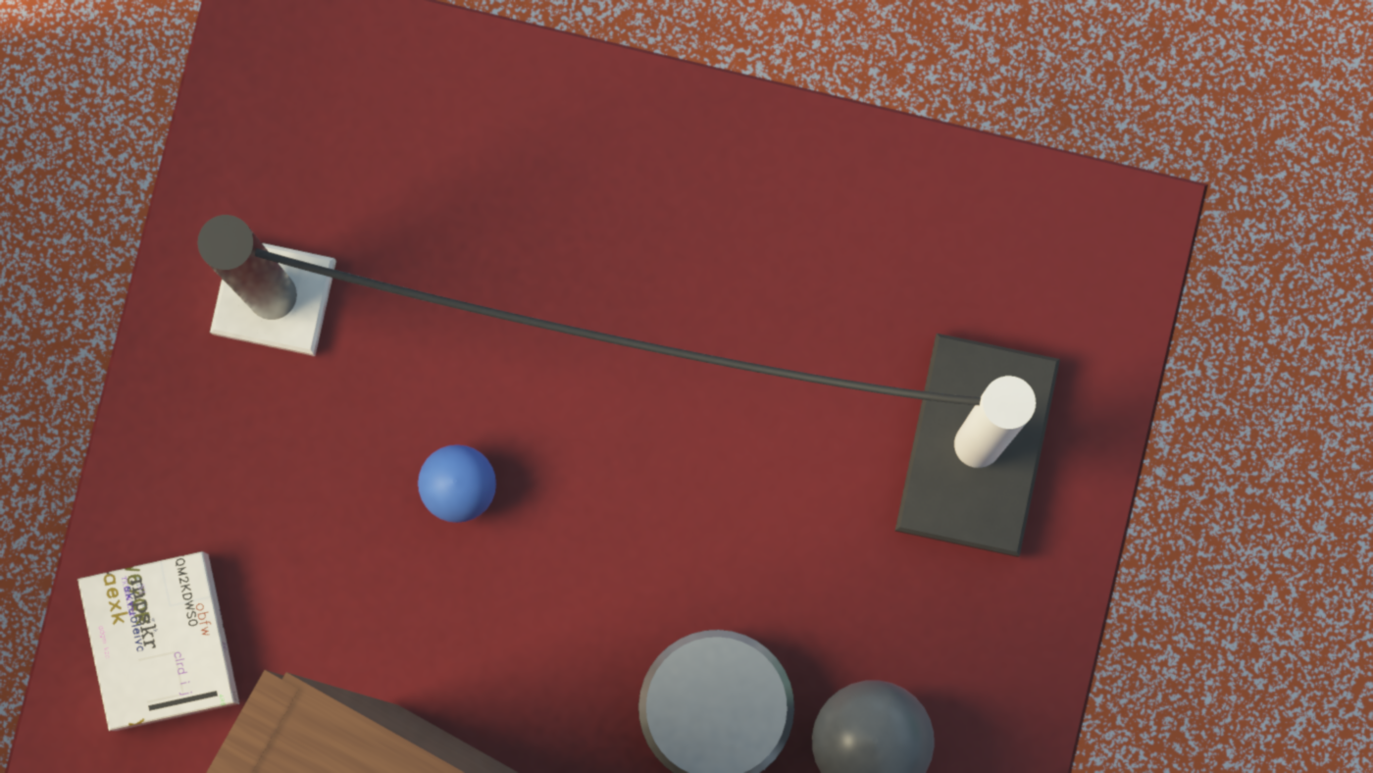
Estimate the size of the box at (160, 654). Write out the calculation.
Real size: about 8.5 cm
Opposite edges: (142, 565), (174, 717)
Size in pixels = sqrt((174 - 142)^2 + (717 - 565)^2) = 155 px
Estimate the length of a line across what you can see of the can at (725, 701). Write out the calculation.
Real size: about 8.4 cm
Opposite edges: (639, 701), (792, 701)
Size in pixels = 792 - 639 = 153 px
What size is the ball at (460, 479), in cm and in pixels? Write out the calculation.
Real size: about 4.2 cm
Opposite edges: (430, 510), (484, 456)
Size in pixels = sqrt((484 - 430)^2 + (510 - 456)^2) = 76 px
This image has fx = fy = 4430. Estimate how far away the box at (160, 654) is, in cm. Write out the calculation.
Depth = focal length * real size / size in pixels = 4430 * 8.5 / 155 = 242.9 cm
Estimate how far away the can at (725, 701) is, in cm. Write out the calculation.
Depth = focal length * real size / size in pixels = 4430 * 8.4 / 153 = 243.2 cm
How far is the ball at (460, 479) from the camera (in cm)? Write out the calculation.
Depth = focal length * real size / size in pixels = 4430 * 4.2 / 76 = 244.8 cm
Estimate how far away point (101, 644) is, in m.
2.431
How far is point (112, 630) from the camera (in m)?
2.431
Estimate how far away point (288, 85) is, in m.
2.487
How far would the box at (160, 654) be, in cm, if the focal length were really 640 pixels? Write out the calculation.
Depth = focal length * real size / size in pixels = 640 * 8.5 / 155 = 35.1 cm
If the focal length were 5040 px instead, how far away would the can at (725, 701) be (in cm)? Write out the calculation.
Depth = focal length * real size / size in pixels = 5040 * 8.4 / 153 = 276.7 cm
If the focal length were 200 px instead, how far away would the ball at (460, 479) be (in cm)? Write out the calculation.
Depth = focal length * real size / size in pixels = 200 * 4.2 / 76 = 11.1 cm
